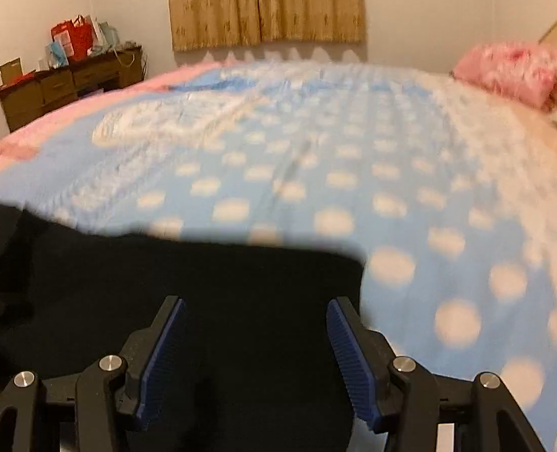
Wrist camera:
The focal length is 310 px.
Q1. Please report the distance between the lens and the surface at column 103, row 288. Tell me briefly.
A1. I'd estimate 16.8 cm.

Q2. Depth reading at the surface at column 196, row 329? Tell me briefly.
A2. Around 14.8 cm.

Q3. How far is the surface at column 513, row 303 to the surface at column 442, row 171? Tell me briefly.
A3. I get 18.9 cm.

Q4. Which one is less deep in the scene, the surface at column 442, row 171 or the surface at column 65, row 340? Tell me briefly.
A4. The surface at column 65, row 340 is in front.

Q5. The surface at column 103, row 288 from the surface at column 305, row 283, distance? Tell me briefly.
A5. Somewhere around 12.3 cm.

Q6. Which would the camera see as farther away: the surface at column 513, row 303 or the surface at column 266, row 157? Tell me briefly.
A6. The surface at column 266, row 157, by depth.

